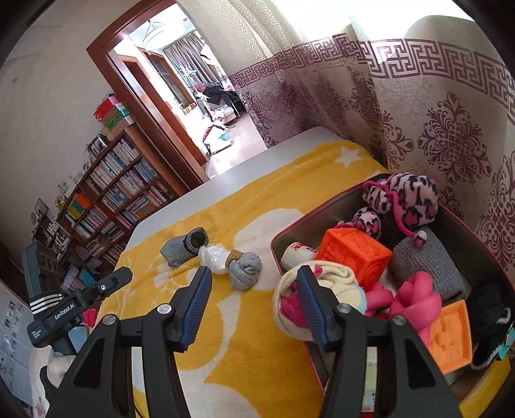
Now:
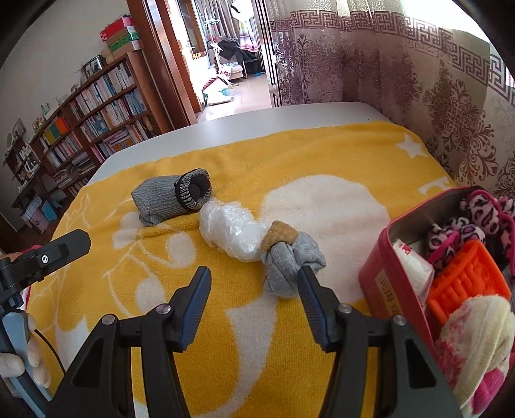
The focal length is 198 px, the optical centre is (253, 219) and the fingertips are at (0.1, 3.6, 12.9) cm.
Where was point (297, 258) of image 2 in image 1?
[240, 266]
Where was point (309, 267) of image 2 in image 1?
[246, 269]
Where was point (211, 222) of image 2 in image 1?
[203, 258]
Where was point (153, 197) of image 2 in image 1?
[173, 250]
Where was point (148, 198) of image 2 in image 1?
[170, 252]
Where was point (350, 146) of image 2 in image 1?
[293, 179]
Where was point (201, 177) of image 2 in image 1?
[198, 233]
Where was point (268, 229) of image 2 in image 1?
[228, 255]
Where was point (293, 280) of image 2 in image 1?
[241, 277]
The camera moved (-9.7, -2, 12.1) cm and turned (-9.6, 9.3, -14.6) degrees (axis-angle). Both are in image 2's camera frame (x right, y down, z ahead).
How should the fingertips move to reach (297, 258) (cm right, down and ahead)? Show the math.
Match in image 1: (240, 266)
Lens distortion: small
Corrected for the turn = (240, 266) rotated by (9.6, -9.3, 14.6) degrees = (201, 224)
Shift in x = 201 - 297 = -96 px
Pixels from centre = 201 - 253 = -52 px
Depth = (focal length · move right - pixels from centre · move ahead) / shift = (198 · (-9.7) - (-52) · 12.1) / (-96) = (-1920.6 - (-629.2)) / (-96) = -1291.4 / (-96) = 13.5 cm
Right of the camera = (x - centre x) · depth / focal length = (297 - 253) · 13.5 / 198 = 3.0 cm
Down from the camera = (y - centre y) · depth / focal length = (258 - 219) · 13.5 / 198 = 2.7 cm
From the fingertips = (right, down, depth) - fingertips = (3.0, 2.7, 13.5) - (0.1, 3.6, 12.9) = (2.9, -0.9, 0.6) cm
Between the fingers? maybe
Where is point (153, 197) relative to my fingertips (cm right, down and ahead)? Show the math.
Match in image 1: (173, 250)
Lens distortion: too large to triangulate
Depth by eye ≈ 20.2 cm
Right of the camera ≈ -11.4 cm
Down from the camera ≈ -2.5 cm
From the fingertips = (right, down, depth) - fingertips = (-11.4, -2.5, 20.2) - (0.1, 3.6, 12.9) = (-11.5, -6.1, 7.3) cm
Between the fingers? no
